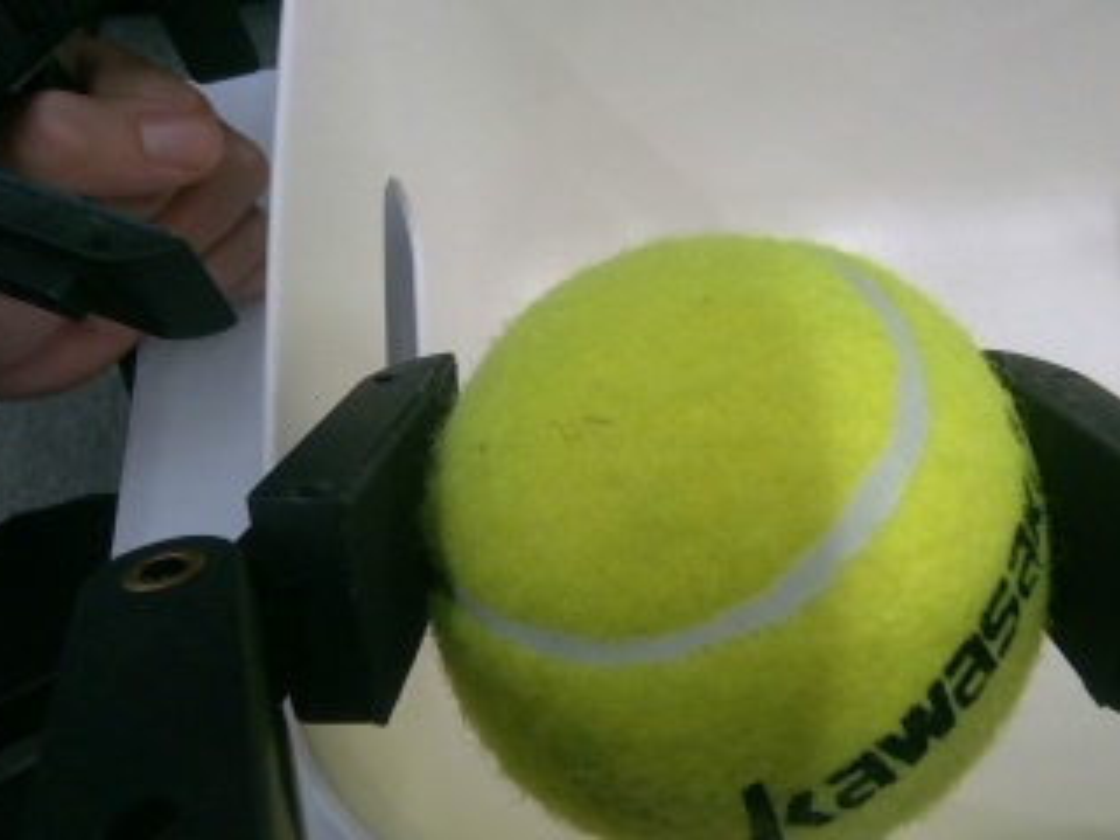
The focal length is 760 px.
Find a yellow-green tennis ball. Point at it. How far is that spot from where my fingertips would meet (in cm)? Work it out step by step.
Where the fingertips would meet: pixel (719, 478), depth ~ 11.2 cm
Yellow-green tennis ball: pixel (740, 603), depth ~ 6.5 cm
Ahead = object depth - fingertip depth = 6.5 - 11.2 = -4.7 cm
Right of the fingertips ~ -0.2 cm
Down from the fingertips ~ 0.7 cm
Straight-line distance = sqrt(ahead**2 + right**2 + down**2) = sqrt((-4.7)**2 + (-0.2)**2 + 0.7**2) = 4.8 cm
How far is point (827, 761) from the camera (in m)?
0.067
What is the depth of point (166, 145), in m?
0.184
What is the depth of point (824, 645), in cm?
6.4
